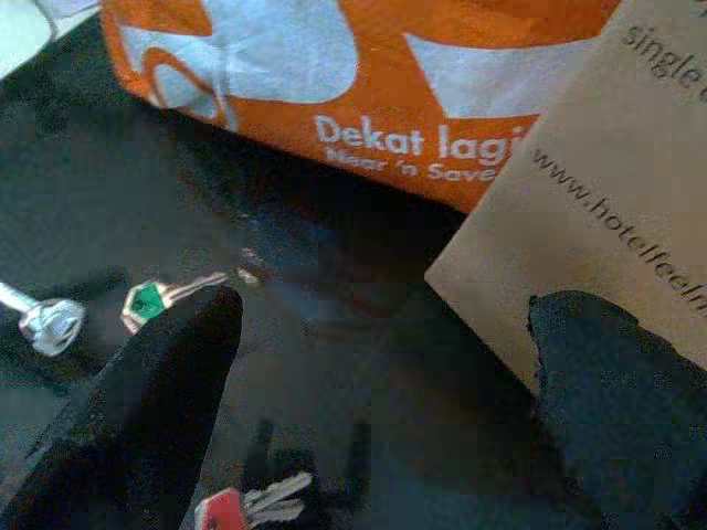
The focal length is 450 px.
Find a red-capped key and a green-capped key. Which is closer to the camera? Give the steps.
Red-capped key: at (224, 511), depth ≈ 19.7 cm
Green-capped key: at (147, 299), depth ≈ 23.1 cm
Comparison: 19.7 < 23.1
Closer to the camera: red-capped key
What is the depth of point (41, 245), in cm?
24.1
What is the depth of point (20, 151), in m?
0.263
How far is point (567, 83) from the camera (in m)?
0.129
